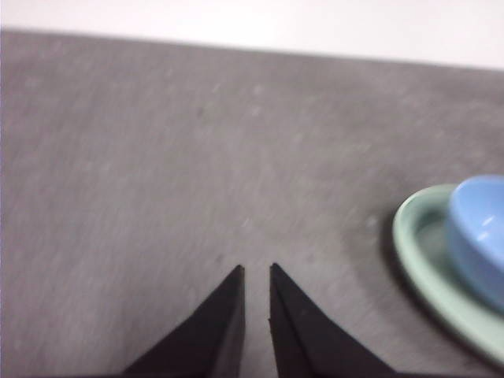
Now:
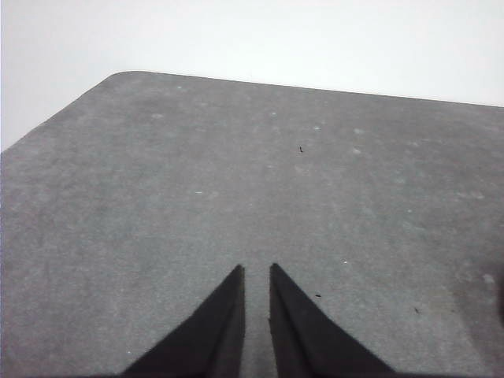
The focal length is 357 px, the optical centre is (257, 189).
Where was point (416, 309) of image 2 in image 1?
[308, 258]
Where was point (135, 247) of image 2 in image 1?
[16, 235]
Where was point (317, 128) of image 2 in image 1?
[216, 89]
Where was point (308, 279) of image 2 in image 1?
[210, 243]
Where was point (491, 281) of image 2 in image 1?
[374, 222]
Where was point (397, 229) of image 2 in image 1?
[293, 185]
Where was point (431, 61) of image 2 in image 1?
[323, 16]
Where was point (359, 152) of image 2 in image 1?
[258, 112]
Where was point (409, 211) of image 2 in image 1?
[305, 166]
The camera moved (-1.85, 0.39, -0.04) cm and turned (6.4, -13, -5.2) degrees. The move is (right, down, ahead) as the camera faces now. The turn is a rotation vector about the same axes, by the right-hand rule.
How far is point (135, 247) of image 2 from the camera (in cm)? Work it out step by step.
In image 1: (16, 235)
Lens distortion: small
With the camera's turn undone = (16, 235) rotated by (-6.4, 13, 5.2) degrees = (113, 252)
Parallax in x = 113 − 135 = -22 px
Pixels from centre = 113 − 257 = -144 px
Depth = (focal length × move right − pixels from centre × move ahead) ÷ parallax = (357 × (-1.85) − (-144) × (-0.04)) ÷ (-22) = (-660.45 − 5.76) ÷ (-22) = -666.21 ÷ (-22) = 30.3 cm
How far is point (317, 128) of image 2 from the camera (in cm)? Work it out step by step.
In image 1: (216, 89)
Lens distortion: small
With the camera's turn undone = (216, 89) rotated by (-6.4, 13, 5.2) degrees = (305, 131)
Parallax in x = 305 − 317 = -12 px
Pixels from centre = 305 − 257 = 48 px
Depth = (focal length × move right − pixels from centre × move ahead) ÷ parallax = (357 × (-1.85) − 48 × (-0.04)) ÷ (-12) = (-660.45 − (-1.92)) ÷ (-12) = -658.53 ÷ (-12) = 54.9 cm
